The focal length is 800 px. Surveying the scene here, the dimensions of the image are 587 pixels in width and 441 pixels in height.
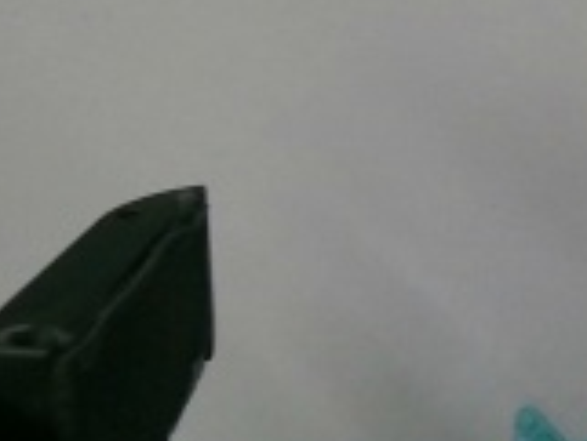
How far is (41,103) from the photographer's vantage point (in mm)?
216

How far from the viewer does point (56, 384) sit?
67 mm

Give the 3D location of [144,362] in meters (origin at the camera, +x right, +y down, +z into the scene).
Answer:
(-0.014, 0.014, 0.081)

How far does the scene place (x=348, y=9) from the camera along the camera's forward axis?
8.04 inches

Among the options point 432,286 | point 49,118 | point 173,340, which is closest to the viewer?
point 173,340

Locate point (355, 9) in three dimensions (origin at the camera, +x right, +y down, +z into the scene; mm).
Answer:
(16, -55, 203)

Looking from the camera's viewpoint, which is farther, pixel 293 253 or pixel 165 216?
pixel 293 253

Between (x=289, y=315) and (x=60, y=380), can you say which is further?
(x=289, y=315)

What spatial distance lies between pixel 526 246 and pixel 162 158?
0.089 meters

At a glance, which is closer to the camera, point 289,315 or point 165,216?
point 165,216

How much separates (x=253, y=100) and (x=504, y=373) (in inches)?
3.62

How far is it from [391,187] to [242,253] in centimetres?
3.5

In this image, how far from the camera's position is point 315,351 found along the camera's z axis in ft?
0.514

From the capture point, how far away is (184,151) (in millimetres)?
194

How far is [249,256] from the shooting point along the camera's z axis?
0.567ft

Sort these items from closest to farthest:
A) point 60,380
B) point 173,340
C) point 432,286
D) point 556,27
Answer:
1. point 60,380
2. point 173,340
3. point 432,286
4. point 556,27

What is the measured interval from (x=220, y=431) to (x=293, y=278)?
0.108ft

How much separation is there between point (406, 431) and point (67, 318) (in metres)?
0.087

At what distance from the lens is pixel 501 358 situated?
14.5cm

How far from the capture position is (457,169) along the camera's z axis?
16.9cm

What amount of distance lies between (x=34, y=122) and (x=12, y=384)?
0.511 feet

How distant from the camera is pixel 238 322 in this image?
0.165 meters

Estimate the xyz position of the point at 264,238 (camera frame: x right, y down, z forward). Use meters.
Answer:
(-0.006, 0.004, 0.174)
